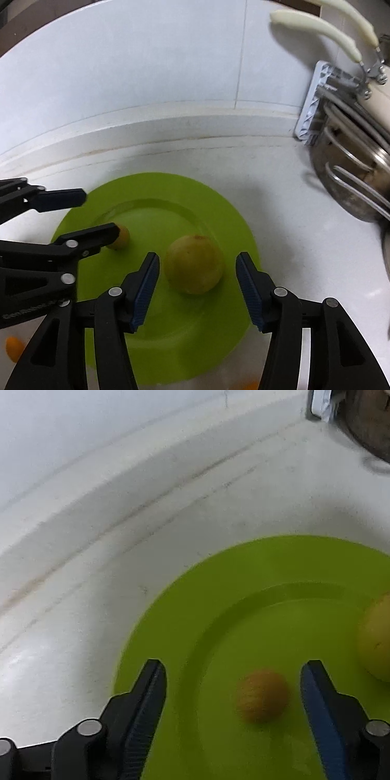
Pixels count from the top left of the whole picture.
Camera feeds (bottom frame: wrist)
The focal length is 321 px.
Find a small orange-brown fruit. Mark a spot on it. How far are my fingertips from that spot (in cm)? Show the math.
Where the fingertips would meet: at (232, 668), depth ≈ 13.1 cm
Small orange-brown fruit: at (262, 694), depth ≈ 14.6 cm
Forward = object depth - fingertip depth = 14.6 - 13.1 = 1.5 cm
Right of the fingertips ≈ 1.4 cm
Down from the fingertips ≈ 1.8 cm
Distance = √(forward² + right² + down²) = √(1.5² + 1.4² + 1.8²) = 2.7 cm
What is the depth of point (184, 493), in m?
0.274
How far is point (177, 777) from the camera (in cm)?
13.3
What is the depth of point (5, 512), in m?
0.179
